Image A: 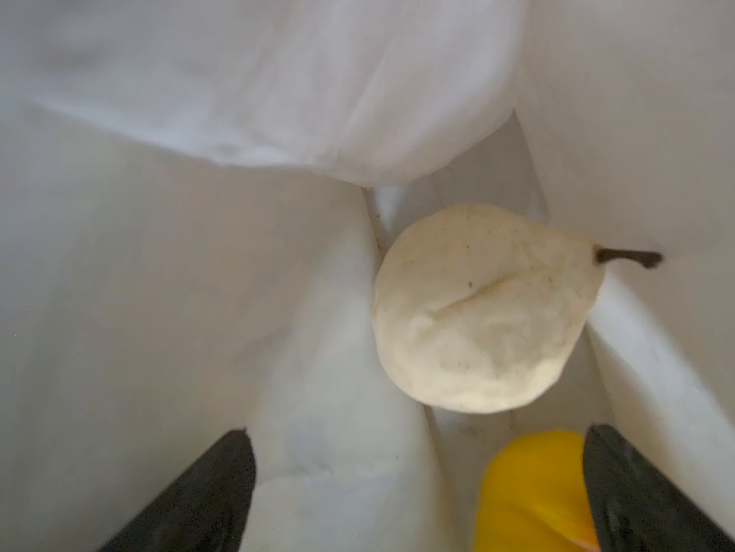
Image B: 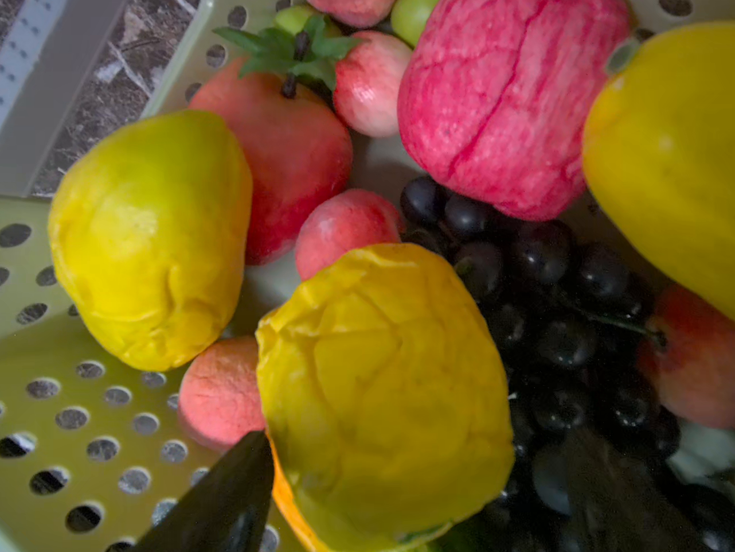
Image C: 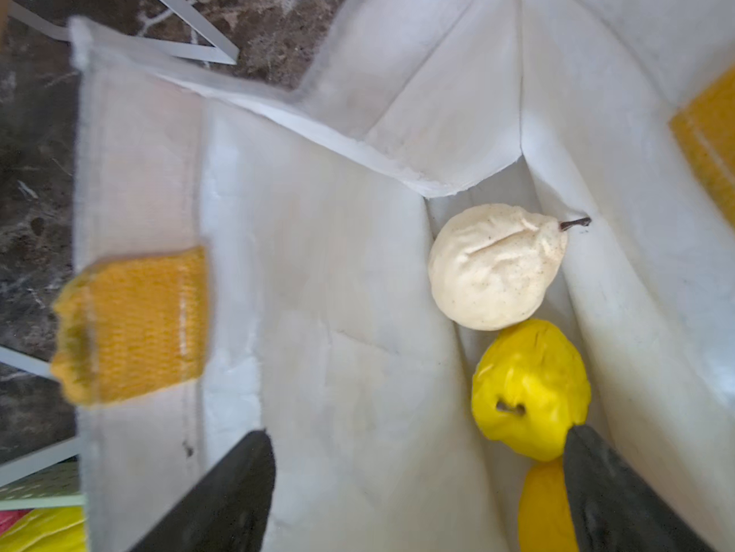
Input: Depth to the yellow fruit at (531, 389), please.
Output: About 205 mm
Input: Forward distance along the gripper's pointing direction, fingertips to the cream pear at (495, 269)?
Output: About 118 mm
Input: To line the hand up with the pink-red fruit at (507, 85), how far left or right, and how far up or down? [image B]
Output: 23 mm right and 74 mm up
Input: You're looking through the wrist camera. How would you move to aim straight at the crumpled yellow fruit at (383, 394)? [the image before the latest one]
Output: 7 mm left and 23 mm up
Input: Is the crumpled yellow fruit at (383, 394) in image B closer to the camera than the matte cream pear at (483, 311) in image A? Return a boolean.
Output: True
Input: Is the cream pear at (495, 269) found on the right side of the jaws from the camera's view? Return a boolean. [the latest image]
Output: True
